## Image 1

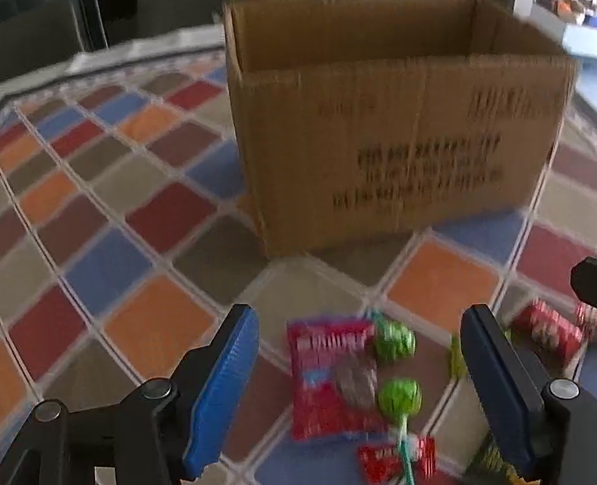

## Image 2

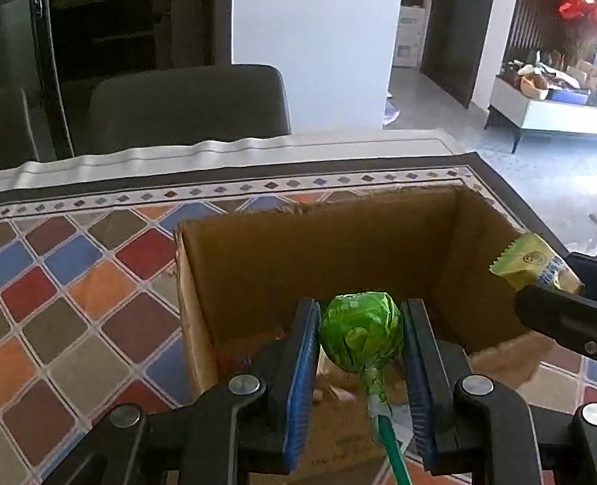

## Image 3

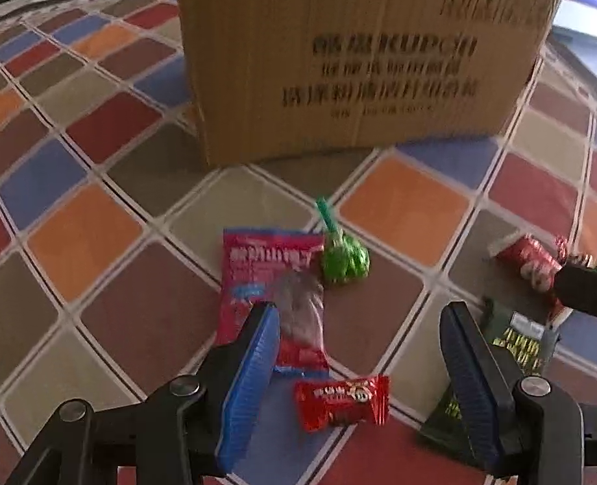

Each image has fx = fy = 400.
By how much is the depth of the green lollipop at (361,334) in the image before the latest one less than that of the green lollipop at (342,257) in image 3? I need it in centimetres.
8.2
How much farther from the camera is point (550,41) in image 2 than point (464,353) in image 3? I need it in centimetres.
194.8
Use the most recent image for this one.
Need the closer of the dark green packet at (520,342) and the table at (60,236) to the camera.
dark green packet
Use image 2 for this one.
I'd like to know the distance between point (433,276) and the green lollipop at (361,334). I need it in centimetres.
27.6
